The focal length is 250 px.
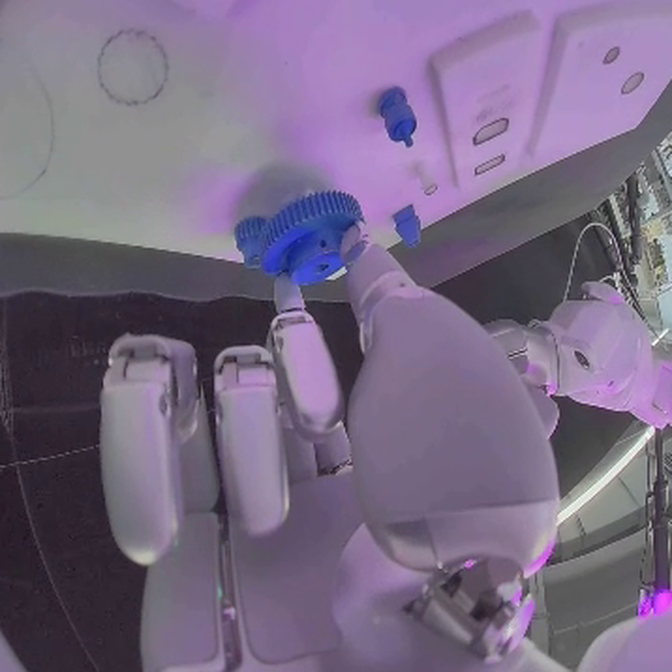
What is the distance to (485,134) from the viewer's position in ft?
0.37

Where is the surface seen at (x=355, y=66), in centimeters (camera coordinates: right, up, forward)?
(0.6, 8.3, 7.5)

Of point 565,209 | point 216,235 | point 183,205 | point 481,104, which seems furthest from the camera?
point 565,209

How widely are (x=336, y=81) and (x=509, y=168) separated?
158 mm

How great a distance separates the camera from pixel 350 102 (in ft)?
0.30

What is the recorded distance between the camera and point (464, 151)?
128 mm

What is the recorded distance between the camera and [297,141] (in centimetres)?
10.5

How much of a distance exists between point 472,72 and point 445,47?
15 millimetres

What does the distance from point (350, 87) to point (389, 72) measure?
0.02 m

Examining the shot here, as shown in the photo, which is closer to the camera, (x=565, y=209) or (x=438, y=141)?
(x=438, y=141)

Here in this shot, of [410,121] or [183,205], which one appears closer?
[410,121]

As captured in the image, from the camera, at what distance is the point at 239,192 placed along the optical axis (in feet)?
0.40

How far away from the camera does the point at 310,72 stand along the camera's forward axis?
7.4 cm

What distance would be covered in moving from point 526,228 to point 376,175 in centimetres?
38.5

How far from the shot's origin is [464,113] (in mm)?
98

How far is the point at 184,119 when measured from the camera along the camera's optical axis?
0.07 meters

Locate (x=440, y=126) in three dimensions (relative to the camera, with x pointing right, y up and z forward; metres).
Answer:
(0.057, 0.095, 0.115)

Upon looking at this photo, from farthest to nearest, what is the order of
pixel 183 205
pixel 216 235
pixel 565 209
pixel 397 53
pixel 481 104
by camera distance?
1. pixel 565 209
2. pixel 216 235
3. pixel 183 205
4. pixel 481 104
5. pixel 397 53

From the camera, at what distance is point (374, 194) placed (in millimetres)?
166

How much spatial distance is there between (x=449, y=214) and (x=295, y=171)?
7.11 inches

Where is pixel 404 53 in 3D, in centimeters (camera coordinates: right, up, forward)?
(2.5, 8.9, 7.2)

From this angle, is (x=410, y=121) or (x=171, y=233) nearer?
(x=410, y=121)

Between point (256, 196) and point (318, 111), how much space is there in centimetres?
5.6
